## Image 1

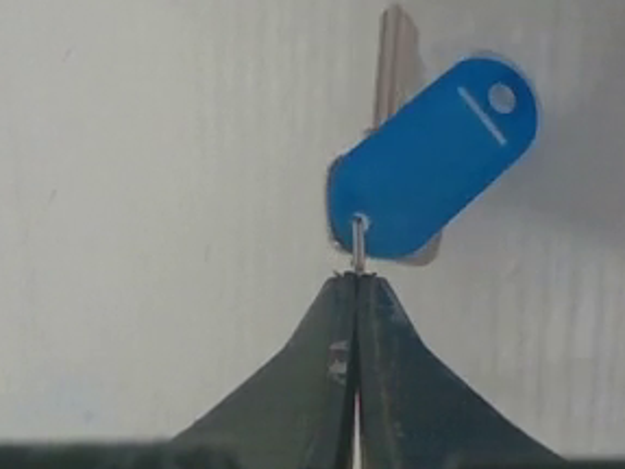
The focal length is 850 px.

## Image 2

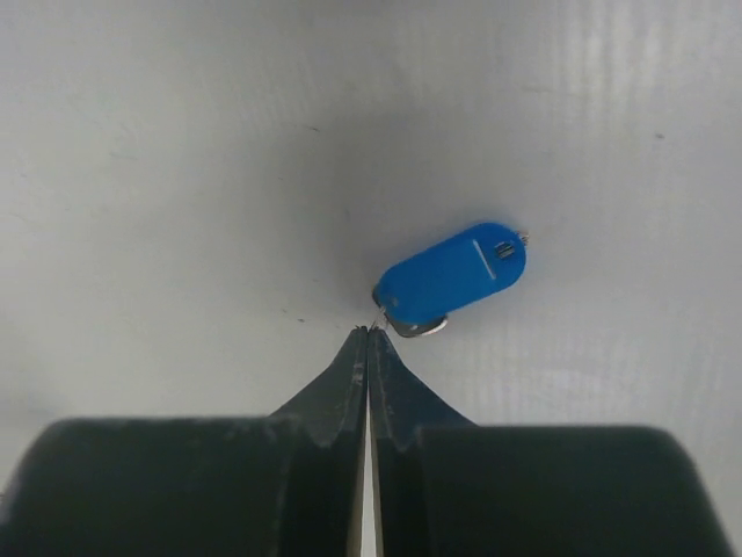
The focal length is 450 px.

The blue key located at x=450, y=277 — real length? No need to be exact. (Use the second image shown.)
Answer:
around 2 inches
